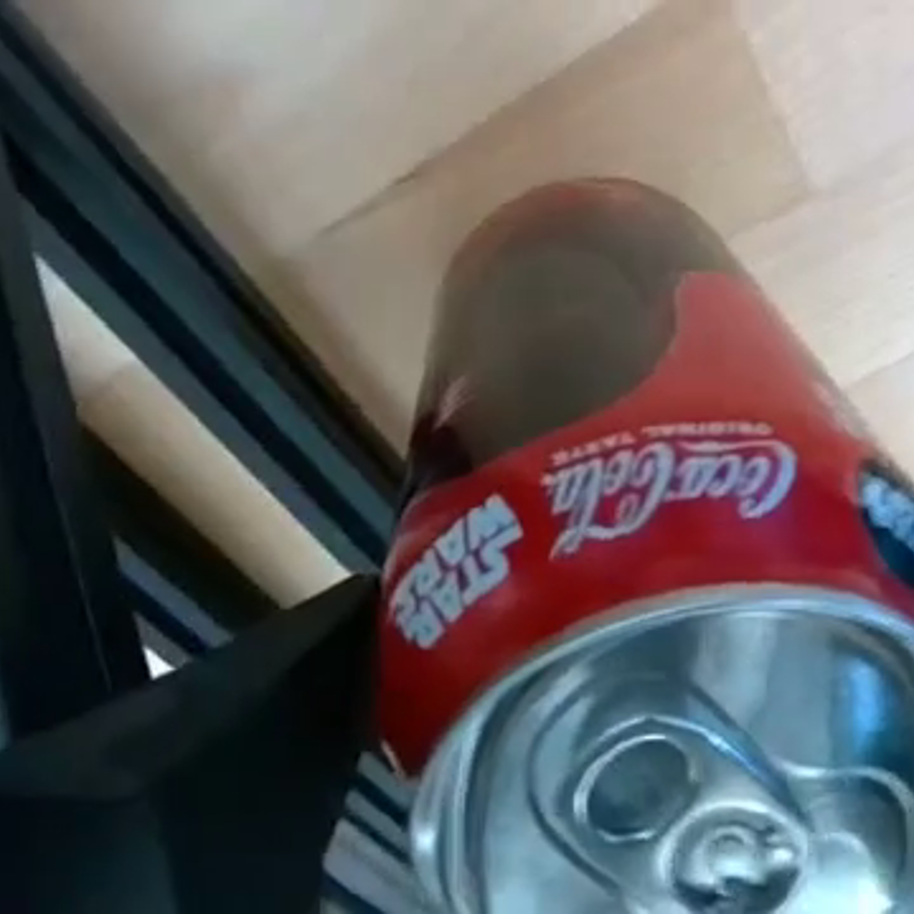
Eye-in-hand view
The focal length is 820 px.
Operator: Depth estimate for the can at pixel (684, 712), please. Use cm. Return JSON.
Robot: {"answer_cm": 7.1}
